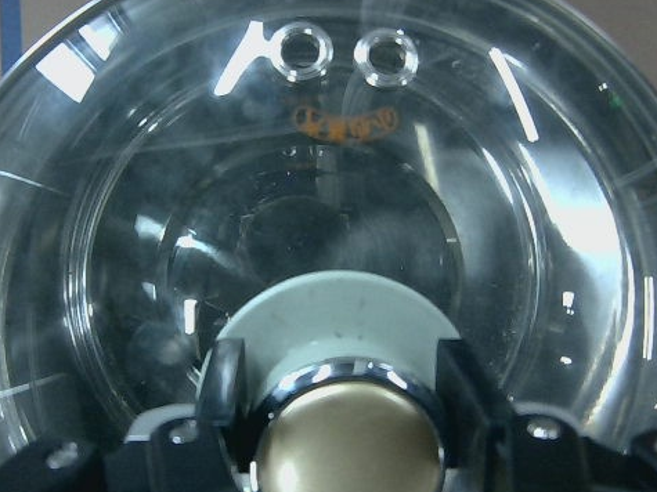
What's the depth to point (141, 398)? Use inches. Its depth is about 9.3 in.
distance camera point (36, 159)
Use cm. Maybe 17.8 cm.
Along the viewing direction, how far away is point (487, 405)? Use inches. It's roughly 5.0 in from the lens.
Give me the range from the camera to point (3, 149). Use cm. Around 17.2 cm.
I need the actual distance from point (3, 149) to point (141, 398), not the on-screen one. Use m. Straight line: 0.107 m.
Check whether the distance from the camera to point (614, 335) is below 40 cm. yes
